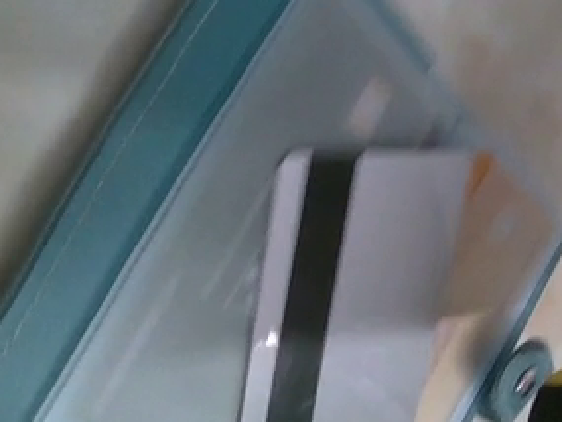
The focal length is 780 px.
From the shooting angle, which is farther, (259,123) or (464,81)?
(464,81)

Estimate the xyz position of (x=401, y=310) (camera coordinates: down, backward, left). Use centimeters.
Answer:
(2.3, -18.1, -2.9)

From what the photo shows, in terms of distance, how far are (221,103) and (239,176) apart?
0.045 ft

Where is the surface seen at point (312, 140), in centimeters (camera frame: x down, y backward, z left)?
(-1.3, -14.7, -0.6)

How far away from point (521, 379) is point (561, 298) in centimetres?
3.9

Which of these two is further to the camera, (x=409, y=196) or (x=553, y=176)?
(x=553, y=176)

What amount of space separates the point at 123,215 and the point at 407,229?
7.0 cm

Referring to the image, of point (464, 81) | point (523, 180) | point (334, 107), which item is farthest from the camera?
point (523, 180)

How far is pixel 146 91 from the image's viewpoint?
0.411 feet

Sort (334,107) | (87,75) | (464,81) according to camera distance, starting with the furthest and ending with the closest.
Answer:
(464,81) > (334,107) > (87,75)

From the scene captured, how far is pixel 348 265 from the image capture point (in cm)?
16.2

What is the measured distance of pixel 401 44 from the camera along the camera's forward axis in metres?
0.161

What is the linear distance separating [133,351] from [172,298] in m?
0.011

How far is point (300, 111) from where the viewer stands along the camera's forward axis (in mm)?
144

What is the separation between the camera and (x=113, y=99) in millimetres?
126

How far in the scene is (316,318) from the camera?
16.2 centimetres

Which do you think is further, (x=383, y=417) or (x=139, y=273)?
(x=383, y=417)

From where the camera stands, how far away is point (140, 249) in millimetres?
130

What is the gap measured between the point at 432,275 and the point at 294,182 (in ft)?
0.183

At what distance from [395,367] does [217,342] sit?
0.057 metres

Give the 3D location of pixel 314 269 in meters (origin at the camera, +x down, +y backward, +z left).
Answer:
(0.012, -0.156, -0.007)

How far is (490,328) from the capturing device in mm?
219

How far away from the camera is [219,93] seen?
132 mm
